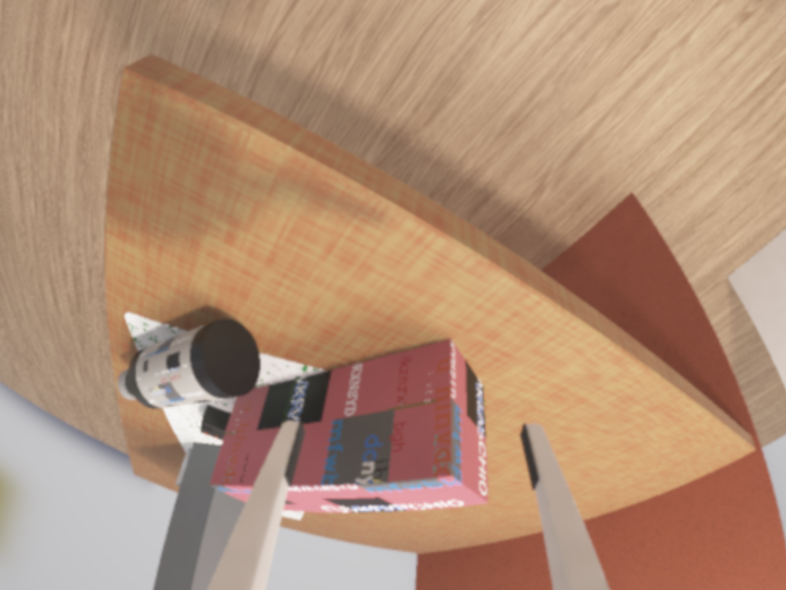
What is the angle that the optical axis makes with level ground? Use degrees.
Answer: 44
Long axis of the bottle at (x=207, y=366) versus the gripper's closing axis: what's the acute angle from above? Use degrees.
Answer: 25
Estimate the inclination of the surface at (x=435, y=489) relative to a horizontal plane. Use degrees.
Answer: 0
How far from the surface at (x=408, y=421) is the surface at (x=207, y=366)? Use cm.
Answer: 13.2
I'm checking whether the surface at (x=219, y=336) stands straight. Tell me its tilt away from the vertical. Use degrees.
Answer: 0
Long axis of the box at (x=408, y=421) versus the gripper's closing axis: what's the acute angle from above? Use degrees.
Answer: 28
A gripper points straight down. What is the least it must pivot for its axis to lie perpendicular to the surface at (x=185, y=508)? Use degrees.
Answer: 90
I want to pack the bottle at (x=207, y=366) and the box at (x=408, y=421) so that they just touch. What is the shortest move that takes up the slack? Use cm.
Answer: 4.1
